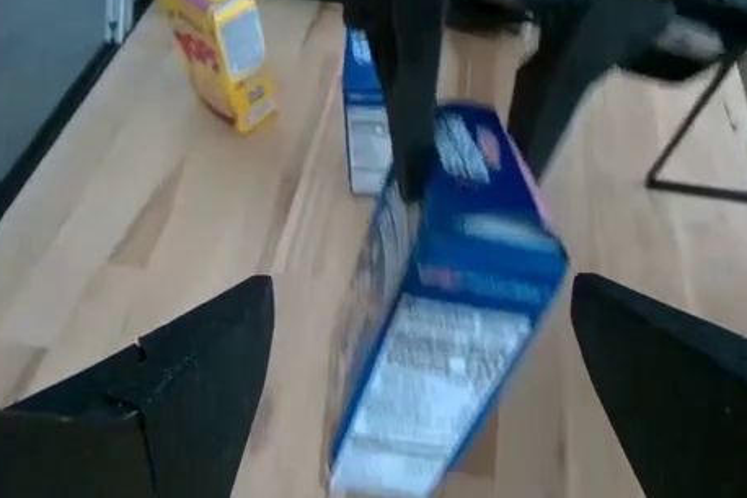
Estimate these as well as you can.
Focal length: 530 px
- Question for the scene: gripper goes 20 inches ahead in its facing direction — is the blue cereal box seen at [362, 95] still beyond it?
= no
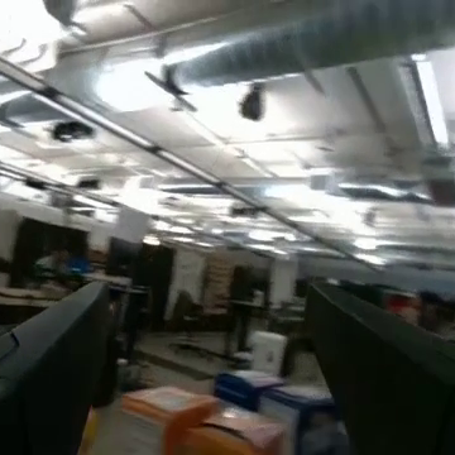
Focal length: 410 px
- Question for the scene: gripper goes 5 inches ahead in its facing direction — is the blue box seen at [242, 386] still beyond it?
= yes
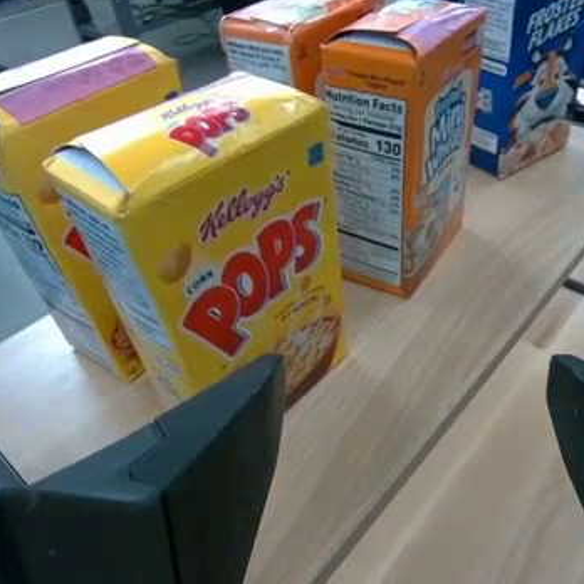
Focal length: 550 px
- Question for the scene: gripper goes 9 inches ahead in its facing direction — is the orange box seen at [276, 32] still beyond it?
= no
